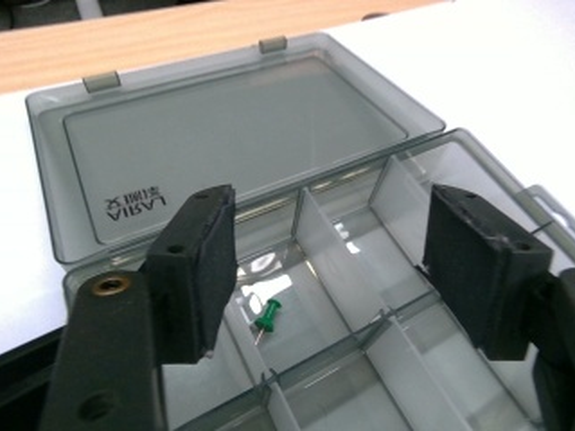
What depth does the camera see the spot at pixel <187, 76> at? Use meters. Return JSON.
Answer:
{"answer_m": 0.251}
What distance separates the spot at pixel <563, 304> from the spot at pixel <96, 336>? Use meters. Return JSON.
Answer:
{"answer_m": 0.079}
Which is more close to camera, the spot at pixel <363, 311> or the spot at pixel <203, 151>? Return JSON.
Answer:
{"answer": "spot at pixel <363, 311>"}
